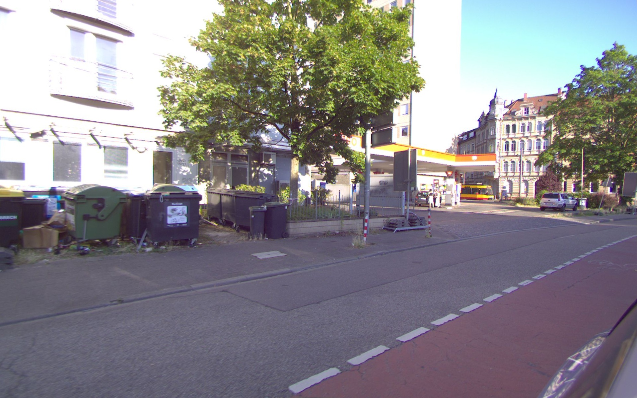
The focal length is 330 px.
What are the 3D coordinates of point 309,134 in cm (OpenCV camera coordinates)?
(-22, -242, 1369)

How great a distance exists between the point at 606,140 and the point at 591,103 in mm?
6883

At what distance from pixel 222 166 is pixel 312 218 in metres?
6.80

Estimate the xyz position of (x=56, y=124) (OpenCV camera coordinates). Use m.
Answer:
(-8.26, -2.17, 10.55)

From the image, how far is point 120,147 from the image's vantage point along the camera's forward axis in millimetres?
12860

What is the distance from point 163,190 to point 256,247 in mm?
2683

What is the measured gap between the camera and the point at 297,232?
407 inches

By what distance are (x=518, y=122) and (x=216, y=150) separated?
2879 inches

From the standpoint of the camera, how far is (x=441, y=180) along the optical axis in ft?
155

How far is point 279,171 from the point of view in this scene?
17.8 m

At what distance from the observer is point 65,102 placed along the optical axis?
38.1ft

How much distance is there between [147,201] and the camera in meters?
7.77

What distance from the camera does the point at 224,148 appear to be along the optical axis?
15664 mm

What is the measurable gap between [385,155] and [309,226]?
13.7 metres

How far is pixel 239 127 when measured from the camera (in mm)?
11582

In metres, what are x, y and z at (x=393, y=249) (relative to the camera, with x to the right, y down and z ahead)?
(2.14, 1.40, 8.84)

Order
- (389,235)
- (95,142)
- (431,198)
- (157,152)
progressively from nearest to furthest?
(389,235) < (95,142) < (157,152) < (431,198)

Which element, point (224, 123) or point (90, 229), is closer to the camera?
point (90, 229)

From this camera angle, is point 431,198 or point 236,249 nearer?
point 236,249

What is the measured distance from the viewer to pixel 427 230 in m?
12.9

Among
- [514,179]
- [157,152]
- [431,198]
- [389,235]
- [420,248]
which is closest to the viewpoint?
[420,248]

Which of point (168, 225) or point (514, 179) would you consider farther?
point (514, 179)

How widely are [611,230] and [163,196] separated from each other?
18027 millimetres
